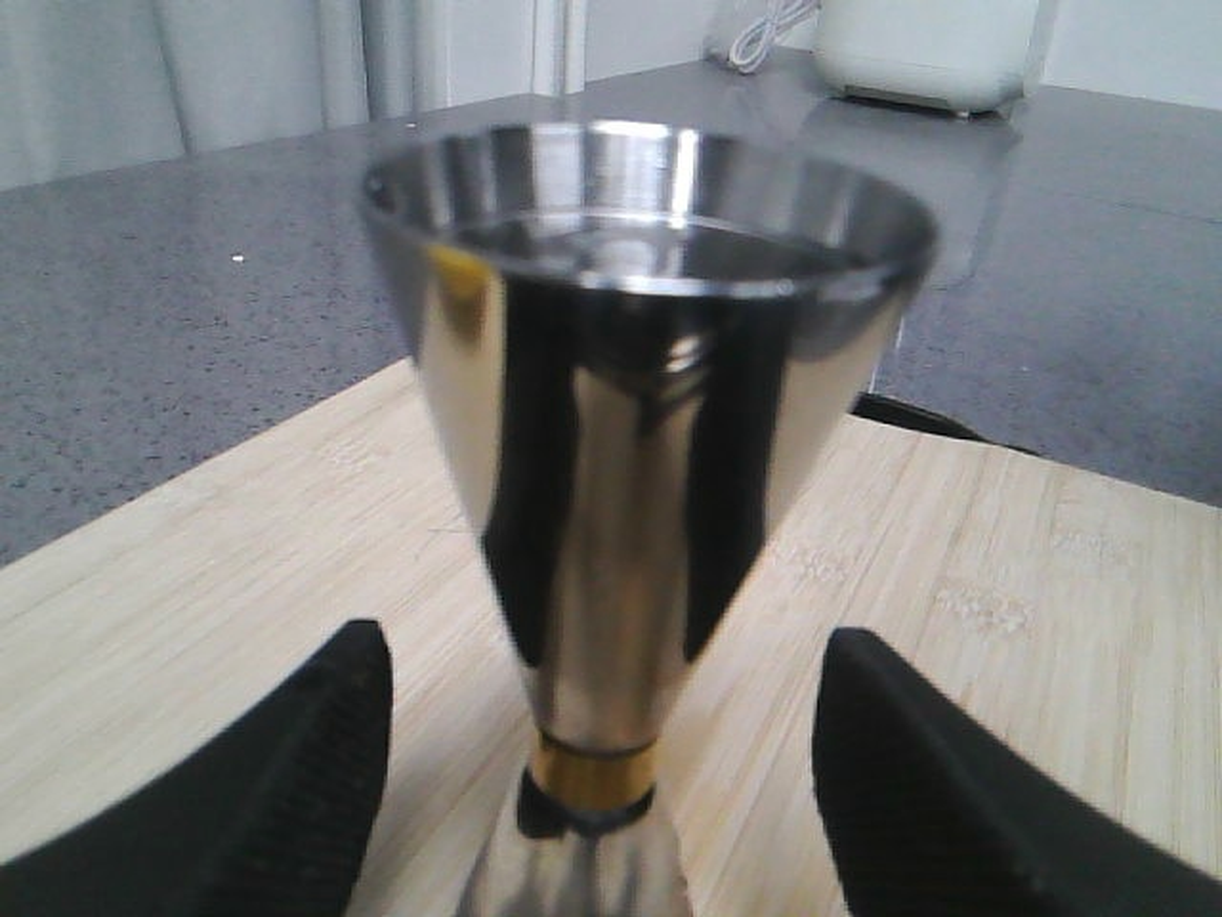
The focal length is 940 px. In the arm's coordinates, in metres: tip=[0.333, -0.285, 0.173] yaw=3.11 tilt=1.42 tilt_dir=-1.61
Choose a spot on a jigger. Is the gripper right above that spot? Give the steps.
Jigger: pixel (640, 423)
Spot straight below the gripper: (608, 687)
Error right in the image ≈ -0.001 m
Error up in the image ≈ -0.025 m (measured parallel to the ground, though from here the point appears above the landing spot)
Image right, in the arm's axes = (cos(yaw), sin(yaw)) = (cos(3.11), sin(3.11)) = (-1.000, 0.032)
Image up, in the arm's axes = (-sin(yaw), cos(yaw)) = (-0.032, -1.000)
Move = error right × image right + error up × image up = -0.001 × (-1.000, 0.032) + (-0.025) × (-0.032, -1.000) = (0.002, 0.025) m
Target = tip + move = (0.333, -0.285) + (0.002, 0.025) = (0.335, -0.260) m
Distance to move = √(0.002² + 0.025²) = 0.025 m
Lined up (within 0.02 m)? 0.025 ≥ 0.02, so no
